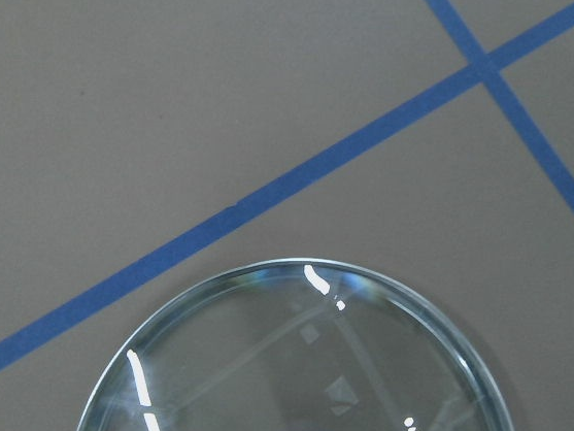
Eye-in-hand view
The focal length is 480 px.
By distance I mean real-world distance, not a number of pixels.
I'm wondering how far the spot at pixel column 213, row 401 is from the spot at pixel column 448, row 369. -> 9.9cm
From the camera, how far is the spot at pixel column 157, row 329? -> 20.1cm
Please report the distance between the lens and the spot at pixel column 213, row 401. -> 19.7cm
